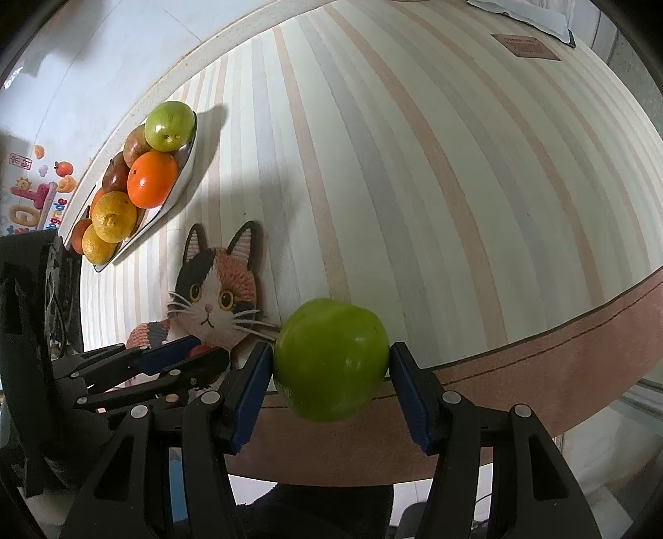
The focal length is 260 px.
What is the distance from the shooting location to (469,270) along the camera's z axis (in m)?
0.131

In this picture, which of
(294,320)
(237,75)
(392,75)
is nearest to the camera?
(294,320)

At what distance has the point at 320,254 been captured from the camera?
0.163 meters

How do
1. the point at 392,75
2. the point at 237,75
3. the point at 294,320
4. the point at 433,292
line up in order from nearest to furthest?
the point at 294,320
the point at 433,292
the point at 392,75
the point at 237,75

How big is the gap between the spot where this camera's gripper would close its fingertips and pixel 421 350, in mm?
51

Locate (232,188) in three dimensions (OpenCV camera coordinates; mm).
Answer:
(-84, -80, 199)

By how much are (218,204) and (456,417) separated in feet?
0.732

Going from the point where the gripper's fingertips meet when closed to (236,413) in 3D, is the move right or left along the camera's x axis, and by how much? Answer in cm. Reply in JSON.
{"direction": "left", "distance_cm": 3.0}

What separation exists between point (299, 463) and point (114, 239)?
297 mm

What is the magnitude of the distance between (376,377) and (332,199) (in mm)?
115

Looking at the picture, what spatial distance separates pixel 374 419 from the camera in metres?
0.138

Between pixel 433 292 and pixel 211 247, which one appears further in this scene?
pixel 211 247

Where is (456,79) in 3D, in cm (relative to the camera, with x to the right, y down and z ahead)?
(10.4, -16.6, 14.1)

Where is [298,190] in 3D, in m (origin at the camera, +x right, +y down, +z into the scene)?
(-0.023, -0.065, 0.175)

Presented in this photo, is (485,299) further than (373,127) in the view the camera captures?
No

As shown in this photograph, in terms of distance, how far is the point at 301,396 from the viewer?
0.100 meters

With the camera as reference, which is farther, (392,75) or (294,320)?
(392,75)

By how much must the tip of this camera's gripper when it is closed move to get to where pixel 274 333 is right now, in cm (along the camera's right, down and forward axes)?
(-3.8, -0.2, 3.8)

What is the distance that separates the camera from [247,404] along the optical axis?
75mm

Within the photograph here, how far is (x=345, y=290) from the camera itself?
0.508 feet

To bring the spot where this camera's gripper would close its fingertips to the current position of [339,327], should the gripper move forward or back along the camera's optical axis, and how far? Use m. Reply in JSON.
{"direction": "back", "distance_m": 0.027}

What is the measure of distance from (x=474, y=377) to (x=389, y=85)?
0.222 metres

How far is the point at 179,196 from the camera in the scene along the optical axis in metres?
0.215

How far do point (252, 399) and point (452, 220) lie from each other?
0.139 metres

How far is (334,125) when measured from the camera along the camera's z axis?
172mm

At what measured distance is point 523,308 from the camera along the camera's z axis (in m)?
0.116

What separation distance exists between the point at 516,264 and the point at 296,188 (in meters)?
0.155
